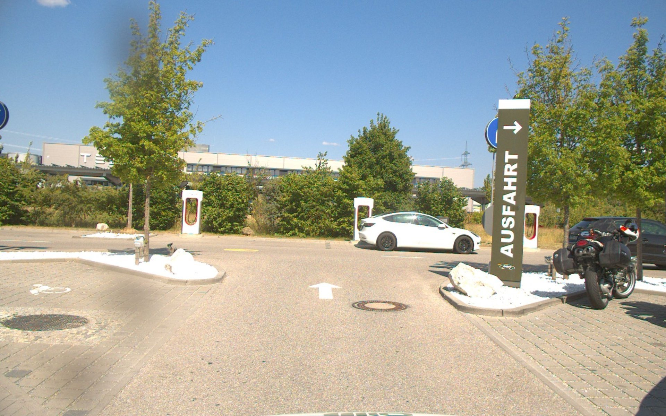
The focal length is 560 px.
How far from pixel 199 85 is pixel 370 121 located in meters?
18.4

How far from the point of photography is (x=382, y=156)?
27654 mm

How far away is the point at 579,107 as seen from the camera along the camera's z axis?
10337 mm

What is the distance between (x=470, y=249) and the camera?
2070 centimetres

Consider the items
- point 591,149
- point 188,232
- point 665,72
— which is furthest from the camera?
point 188,232

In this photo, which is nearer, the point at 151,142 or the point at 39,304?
the point at 39,304

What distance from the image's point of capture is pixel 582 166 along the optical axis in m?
10.4

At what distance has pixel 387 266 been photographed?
1275cm

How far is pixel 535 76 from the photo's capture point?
1123cm

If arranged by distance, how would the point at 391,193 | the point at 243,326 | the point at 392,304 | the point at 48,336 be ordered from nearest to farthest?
the point at 48,336, the point at 243,326, the point at 392,304, the point at 391,193

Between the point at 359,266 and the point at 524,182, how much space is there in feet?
13.0

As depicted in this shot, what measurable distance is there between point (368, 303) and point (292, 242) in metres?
14.4

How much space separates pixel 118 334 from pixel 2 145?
27801 millimetres

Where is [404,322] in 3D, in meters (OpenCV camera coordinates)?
(0.82, 1.39, 6.93)

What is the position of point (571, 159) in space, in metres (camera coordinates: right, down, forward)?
(4.26, -0.78, 10.24)

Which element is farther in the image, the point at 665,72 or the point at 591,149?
the point at 665,72

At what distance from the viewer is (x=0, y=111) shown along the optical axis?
11221 millimetres

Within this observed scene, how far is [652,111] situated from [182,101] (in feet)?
30.7

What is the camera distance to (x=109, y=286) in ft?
29.4

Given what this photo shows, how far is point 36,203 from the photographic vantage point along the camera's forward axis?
2509cm

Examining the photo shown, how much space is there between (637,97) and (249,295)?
26.9 ft

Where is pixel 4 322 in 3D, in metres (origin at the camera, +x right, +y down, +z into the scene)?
(-3.79, 1.28, 6.36)

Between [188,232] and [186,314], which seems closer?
[186,314]
